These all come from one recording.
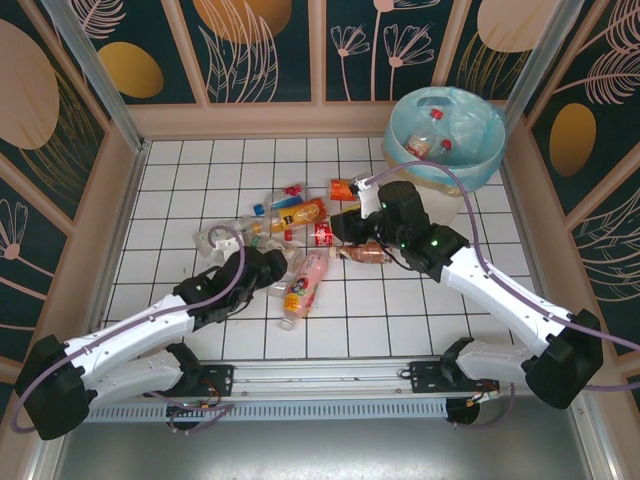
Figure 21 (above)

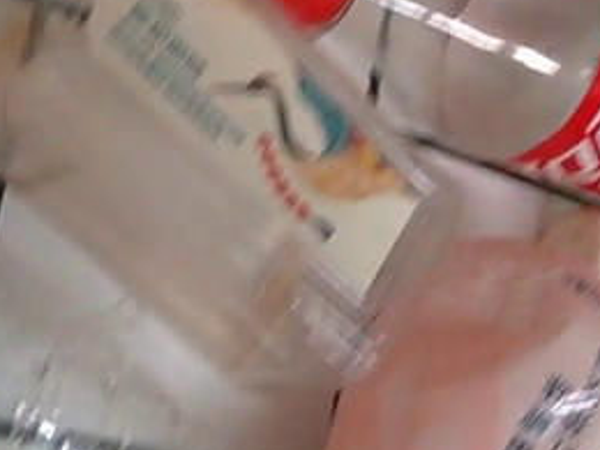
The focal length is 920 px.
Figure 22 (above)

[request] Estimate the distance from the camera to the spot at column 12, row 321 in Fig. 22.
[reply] 19.9 cm.
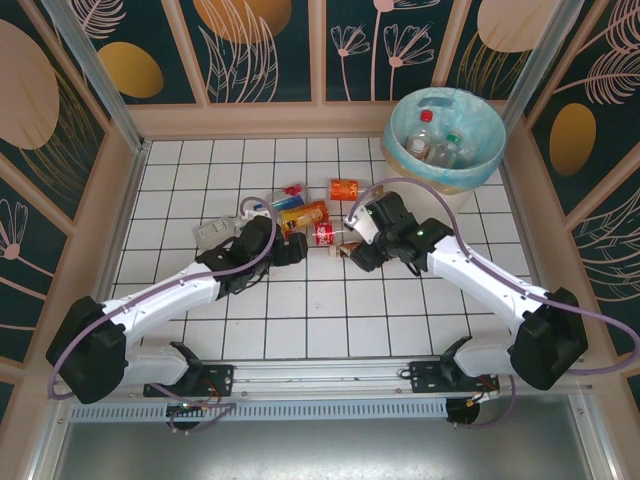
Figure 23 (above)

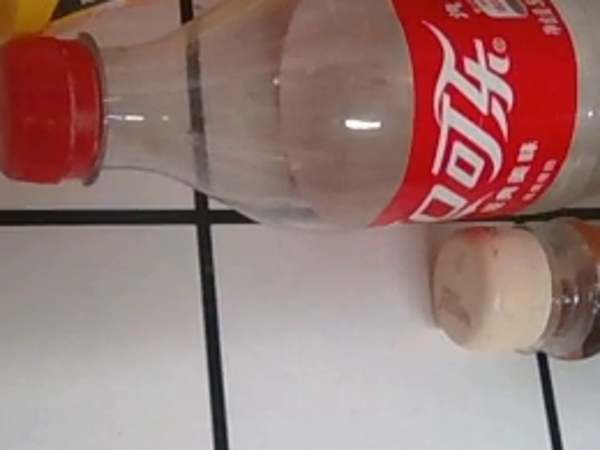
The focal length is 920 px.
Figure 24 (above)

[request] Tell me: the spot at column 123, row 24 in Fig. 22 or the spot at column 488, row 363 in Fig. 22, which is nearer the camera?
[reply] The spot at column 123, row 24 in Fig. 22.
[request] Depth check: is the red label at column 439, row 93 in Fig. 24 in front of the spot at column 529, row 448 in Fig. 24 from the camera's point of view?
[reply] Yes.
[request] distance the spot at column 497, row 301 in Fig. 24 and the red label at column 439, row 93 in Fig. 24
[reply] 6.1 cm.
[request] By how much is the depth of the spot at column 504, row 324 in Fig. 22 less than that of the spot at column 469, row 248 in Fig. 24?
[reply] 3.5 cm.
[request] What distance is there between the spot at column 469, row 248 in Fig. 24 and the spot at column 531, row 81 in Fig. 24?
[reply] 5.1 cm.
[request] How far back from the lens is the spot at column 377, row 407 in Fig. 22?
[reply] 20.4 cm.
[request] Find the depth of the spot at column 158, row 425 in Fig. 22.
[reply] 21.5 cm.
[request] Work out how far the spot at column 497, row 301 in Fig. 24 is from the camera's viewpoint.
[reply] 23.1 cm.
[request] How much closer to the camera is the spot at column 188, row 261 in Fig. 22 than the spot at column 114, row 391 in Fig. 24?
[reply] 3.0 cm.
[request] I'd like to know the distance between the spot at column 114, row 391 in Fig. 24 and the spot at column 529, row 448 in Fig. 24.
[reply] 11.8 cm.
